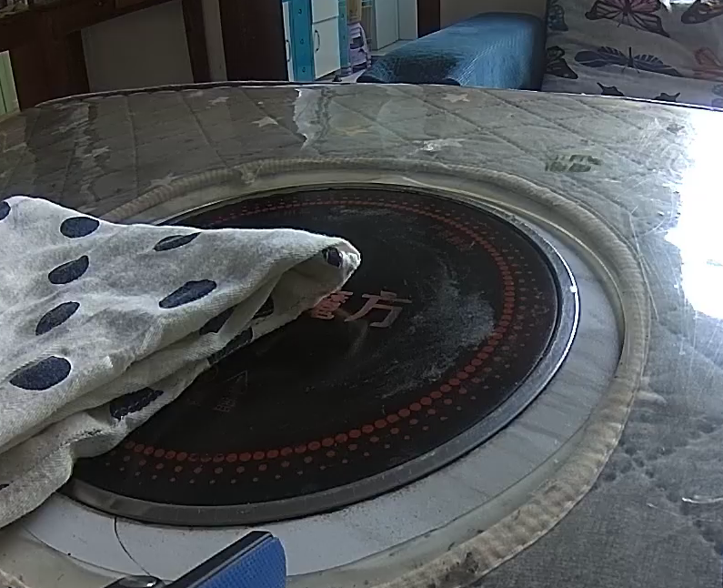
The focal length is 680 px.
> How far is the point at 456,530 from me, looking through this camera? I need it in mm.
160 mm or so.
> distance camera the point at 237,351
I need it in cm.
I'd say 25 cm.
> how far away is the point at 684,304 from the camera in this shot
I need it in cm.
I'd say 23 cm.
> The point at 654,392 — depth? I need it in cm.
It's about 19 cm away.
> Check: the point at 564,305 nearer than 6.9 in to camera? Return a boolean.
False
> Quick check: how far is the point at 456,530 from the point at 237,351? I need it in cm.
Roughly 12 cm in a straight line.
